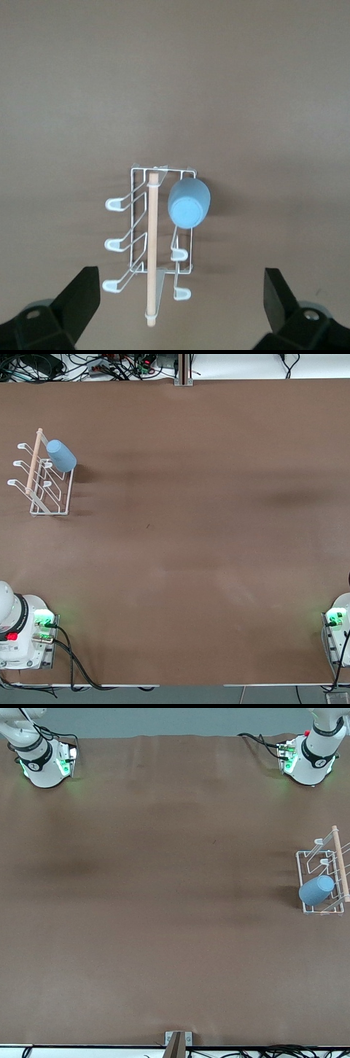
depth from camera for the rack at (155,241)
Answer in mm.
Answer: 441 millimetres
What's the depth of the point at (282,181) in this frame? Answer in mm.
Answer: 588 millimetres
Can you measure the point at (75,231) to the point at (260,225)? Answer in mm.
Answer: 403 millimetres
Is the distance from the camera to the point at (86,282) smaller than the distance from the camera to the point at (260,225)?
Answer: yes
